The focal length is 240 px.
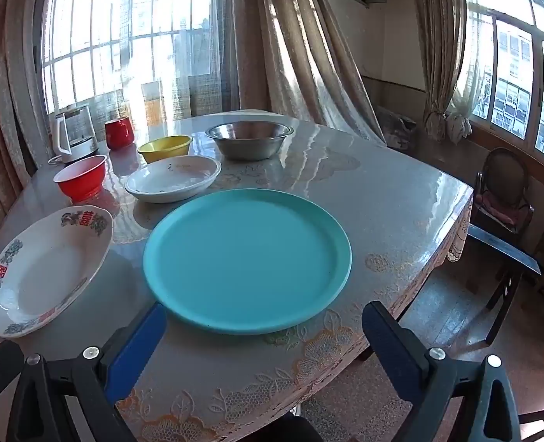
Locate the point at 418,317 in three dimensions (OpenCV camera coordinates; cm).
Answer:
(77.9, 49.6, 101.1)

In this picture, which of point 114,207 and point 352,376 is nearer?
point 114,207

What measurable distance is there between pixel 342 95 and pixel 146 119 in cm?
112.1

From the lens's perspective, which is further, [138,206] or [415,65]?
[415,65]

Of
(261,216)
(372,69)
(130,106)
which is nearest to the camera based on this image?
(261,216)

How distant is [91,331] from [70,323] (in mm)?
30

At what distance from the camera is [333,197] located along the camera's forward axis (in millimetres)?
334

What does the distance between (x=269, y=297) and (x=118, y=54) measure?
1.490 meters

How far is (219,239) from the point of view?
24.4 cm

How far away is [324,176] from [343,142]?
25.4cm

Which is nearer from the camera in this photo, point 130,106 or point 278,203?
point 278,203

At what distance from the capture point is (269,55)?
3.227 ft

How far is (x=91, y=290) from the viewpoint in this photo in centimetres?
17.6

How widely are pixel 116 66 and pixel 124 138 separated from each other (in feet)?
2.961

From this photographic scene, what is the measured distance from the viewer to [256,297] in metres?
0.186

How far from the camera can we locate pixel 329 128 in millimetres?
717

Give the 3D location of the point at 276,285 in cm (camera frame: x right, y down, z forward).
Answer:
(0.4, 5.5, 19.7)

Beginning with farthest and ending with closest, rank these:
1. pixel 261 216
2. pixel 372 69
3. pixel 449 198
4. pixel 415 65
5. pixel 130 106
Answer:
1. pixel 372 69
2. pixel 415 65
3. pixel 130 106
4. pixel 449 198
5. pixel 261 216

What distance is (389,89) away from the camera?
6.556 ft

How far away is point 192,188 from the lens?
29.4cm

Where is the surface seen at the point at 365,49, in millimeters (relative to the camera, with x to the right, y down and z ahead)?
(924, -1676, 1761)

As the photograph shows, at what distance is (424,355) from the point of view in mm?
60

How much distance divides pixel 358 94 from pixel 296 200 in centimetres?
145.2
